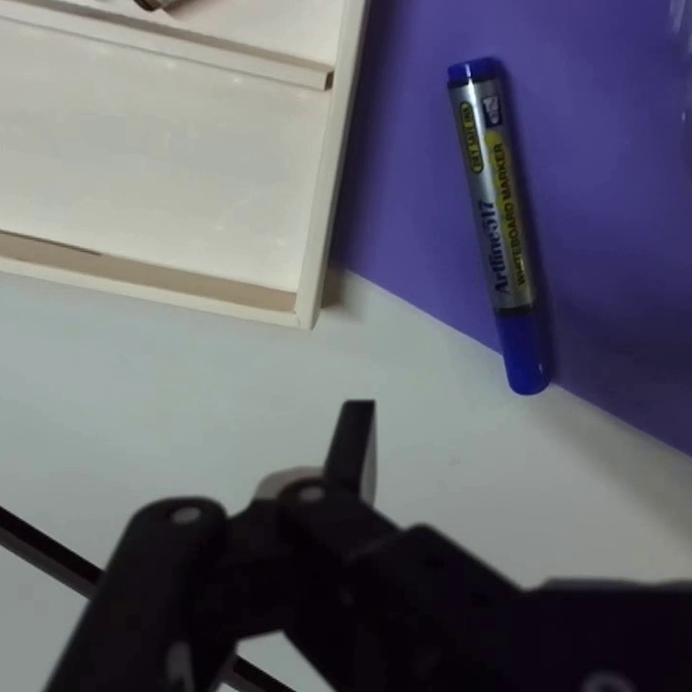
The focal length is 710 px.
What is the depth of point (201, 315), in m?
0.291
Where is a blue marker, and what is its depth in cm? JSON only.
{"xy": [501, 221], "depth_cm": 25.8}
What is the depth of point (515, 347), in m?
0.278
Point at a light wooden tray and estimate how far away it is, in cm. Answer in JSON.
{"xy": [107, 153], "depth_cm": 26.6}
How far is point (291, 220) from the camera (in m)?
0.273
